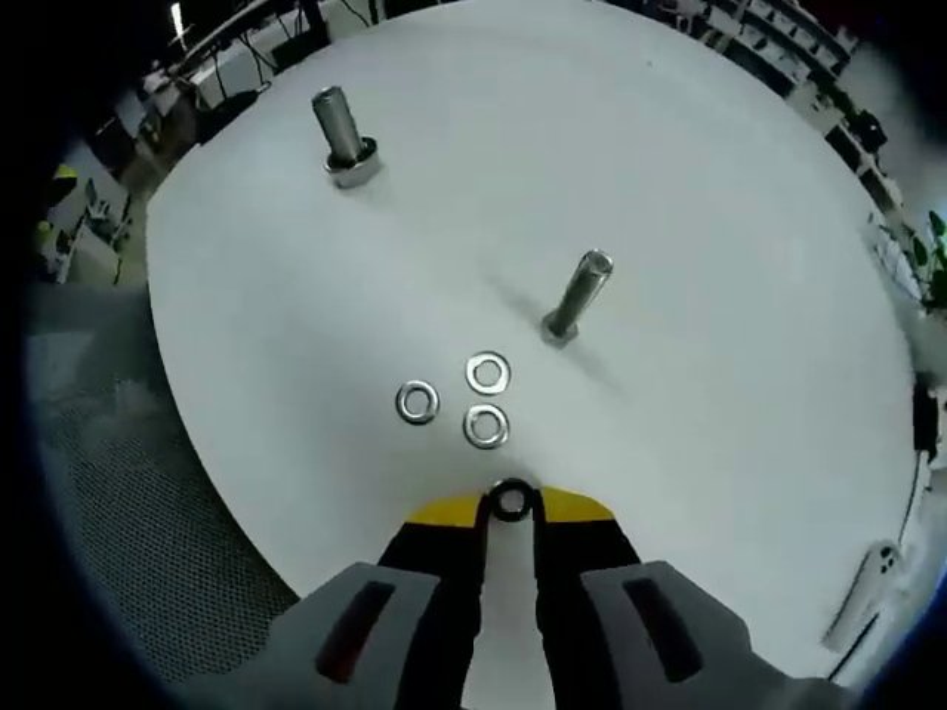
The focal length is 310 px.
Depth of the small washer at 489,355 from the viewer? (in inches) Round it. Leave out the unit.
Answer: 5
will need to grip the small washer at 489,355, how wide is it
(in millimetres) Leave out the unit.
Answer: 18
